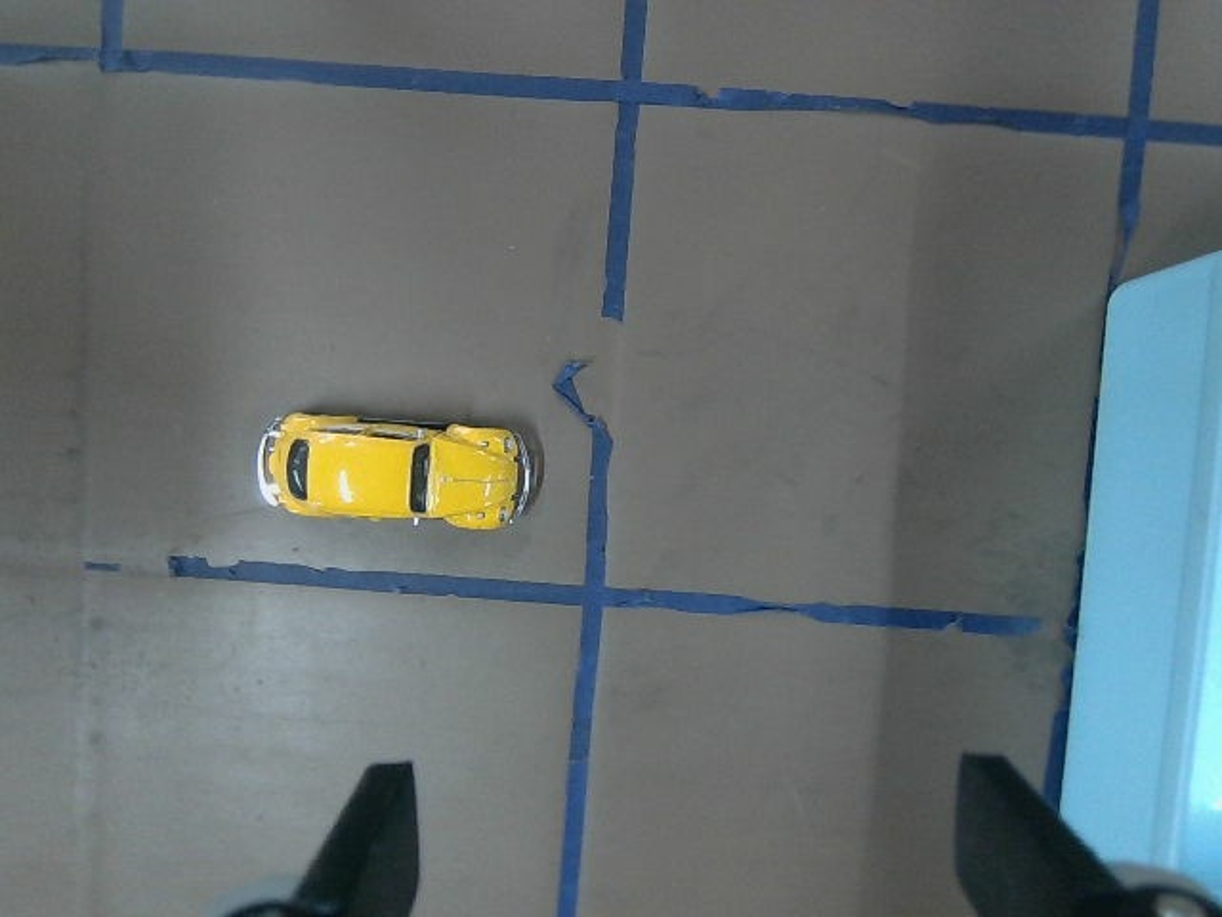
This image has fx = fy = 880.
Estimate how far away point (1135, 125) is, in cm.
41.0
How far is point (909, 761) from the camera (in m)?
0.44
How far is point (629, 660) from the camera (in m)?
0.44
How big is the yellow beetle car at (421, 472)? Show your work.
Actual size ≈ 13.7 cm
Edges: (256, 459), (534, 482)
Apparent size = √((534 - 256)² + (482 - 459)²) = 279 px
